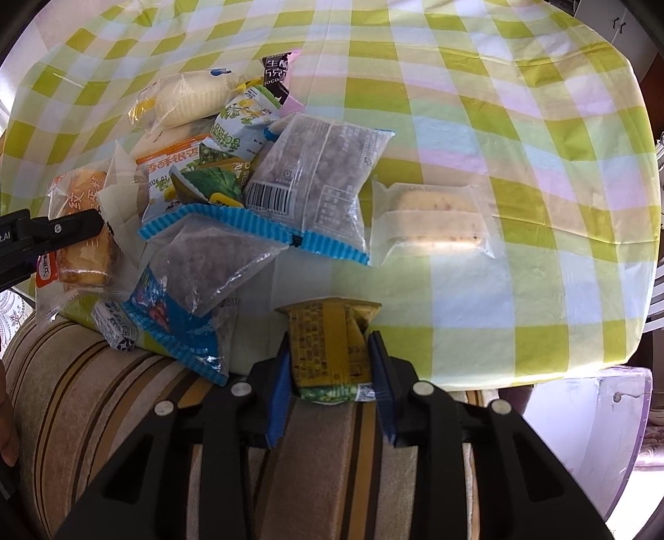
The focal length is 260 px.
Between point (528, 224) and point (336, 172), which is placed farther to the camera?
point (528, 224)

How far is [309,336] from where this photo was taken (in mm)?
109

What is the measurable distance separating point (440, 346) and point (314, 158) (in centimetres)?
11.5

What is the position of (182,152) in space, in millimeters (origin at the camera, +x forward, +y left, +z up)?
(141, 99, 78)

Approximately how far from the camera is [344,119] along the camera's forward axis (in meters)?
0.181

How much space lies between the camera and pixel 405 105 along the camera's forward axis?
189mm

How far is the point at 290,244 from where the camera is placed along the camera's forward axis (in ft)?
0.383

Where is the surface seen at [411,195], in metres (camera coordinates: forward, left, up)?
(0.135, -0.043, 0.040)

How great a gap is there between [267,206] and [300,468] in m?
0.122

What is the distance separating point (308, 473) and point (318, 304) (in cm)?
7.5

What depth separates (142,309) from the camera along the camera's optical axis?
11.2cm

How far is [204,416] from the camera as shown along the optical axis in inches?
2.62

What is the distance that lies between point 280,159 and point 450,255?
0.354 feet

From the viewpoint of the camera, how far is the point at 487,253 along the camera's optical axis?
0.142 metres

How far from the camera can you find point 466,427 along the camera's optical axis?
0.207ft

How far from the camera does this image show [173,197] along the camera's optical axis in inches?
5.24

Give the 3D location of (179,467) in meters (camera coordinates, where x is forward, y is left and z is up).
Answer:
(0.050, 0.044, -0.056)

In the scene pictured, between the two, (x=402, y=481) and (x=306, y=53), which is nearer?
(x=402, y=481)

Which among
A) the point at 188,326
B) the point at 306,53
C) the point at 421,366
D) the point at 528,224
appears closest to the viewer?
the point at 188,326

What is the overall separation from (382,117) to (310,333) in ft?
0.566

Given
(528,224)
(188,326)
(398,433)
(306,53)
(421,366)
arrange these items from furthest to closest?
(306,53) → (528,224) → (421,366) → (188,326) → (398,433)

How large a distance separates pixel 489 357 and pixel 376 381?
0.078 m

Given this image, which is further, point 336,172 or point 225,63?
point 225,63
